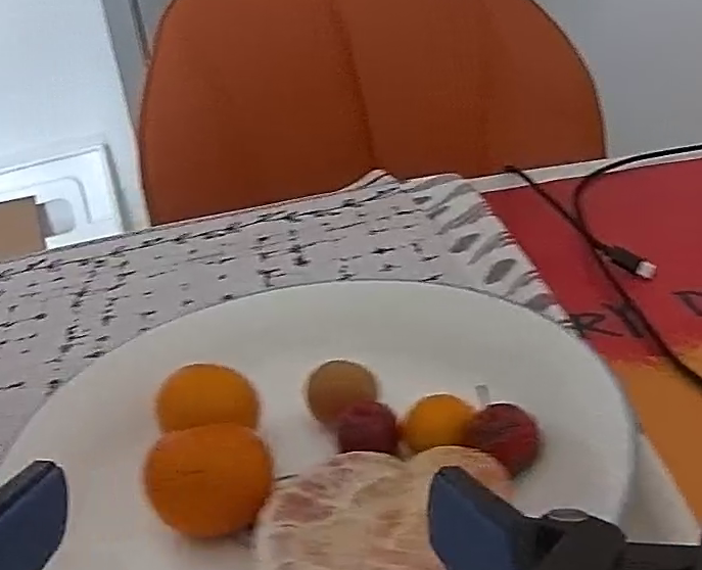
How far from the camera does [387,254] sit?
0.424m

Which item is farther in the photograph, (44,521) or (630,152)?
(630,152)

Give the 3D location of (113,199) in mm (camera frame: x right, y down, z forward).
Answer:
(-544, -199, 1696)

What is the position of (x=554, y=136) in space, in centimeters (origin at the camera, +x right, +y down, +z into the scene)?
(21.0, -15.0, 75.0)

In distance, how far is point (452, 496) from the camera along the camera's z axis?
4.73 inches

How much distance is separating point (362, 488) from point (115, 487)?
91mm

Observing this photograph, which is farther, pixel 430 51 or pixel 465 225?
pixel 430 51

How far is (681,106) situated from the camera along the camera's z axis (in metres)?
1.064

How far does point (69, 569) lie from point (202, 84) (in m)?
0.567

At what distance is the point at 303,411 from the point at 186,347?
0.182 ft

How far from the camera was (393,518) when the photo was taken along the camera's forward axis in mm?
214

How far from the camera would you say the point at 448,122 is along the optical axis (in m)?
0.794

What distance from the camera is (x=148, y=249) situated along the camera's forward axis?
1.589 feet

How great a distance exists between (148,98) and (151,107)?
0.012m

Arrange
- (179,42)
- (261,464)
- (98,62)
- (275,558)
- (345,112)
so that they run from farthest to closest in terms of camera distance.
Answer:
(98,62), (345,112), (179,42), (261,464), (275,558)

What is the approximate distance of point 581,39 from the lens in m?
1.334

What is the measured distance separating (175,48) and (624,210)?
1.498ft

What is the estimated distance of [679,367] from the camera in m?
0.303

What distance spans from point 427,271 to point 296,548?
0.717 feet

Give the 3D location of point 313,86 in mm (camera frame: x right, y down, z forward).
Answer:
(-36, -203, 761)

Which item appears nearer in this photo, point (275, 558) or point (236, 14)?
point (275, 558)

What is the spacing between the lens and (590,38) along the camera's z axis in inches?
51.33

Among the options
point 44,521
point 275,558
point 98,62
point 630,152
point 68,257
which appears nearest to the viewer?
point 44,521
